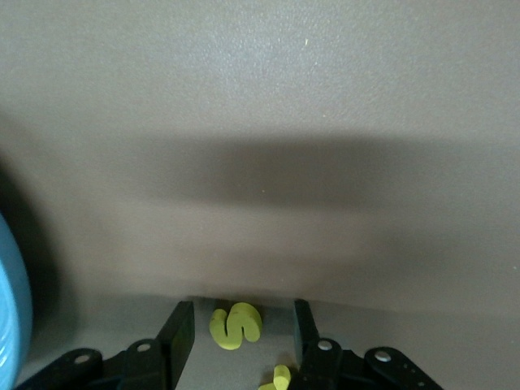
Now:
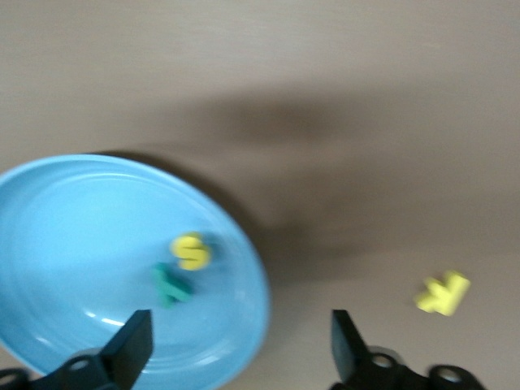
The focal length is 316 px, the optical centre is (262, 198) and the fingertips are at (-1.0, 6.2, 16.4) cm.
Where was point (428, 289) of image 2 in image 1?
[273, 382]
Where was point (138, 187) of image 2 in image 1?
out of view
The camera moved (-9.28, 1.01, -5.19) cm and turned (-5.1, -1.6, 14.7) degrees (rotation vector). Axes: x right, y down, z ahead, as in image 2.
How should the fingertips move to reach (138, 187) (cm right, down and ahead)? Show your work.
In image 1: out of view, so can't triangulate
Estimated depth ≈ 19.3 cm
Right of the camera = (x - centre x) · depth / focal length = (138 - 262) · 19.3 / 316 = -7.6 cm
Down from the camera = (y - centre y) · depth / focal length = (187 - 198) · 19.3 / 316 = -0.7 cm
Offset = (right, down, depth) - fingertips = (-7.6, -0.7, 19.3) - (-1.0, 6.2, 16.4) = (-6.6, -6.9, 2.9) cm
Would closing now pinch that exact spot? no
